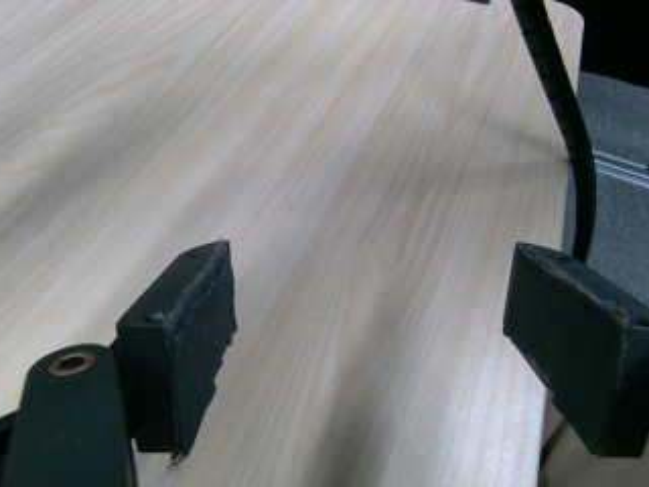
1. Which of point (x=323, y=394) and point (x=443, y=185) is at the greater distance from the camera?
Point (x=443, y=185)
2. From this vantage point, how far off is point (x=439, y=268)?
7.4 in
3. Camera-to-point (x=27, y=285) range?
6.8 in
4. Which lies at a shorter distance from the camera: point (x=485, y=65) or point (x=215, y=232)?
Point (x=215, y=232)
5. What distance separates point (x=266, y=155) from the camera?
8.8 in
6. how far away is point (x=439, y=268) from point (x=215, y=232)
3.8 in
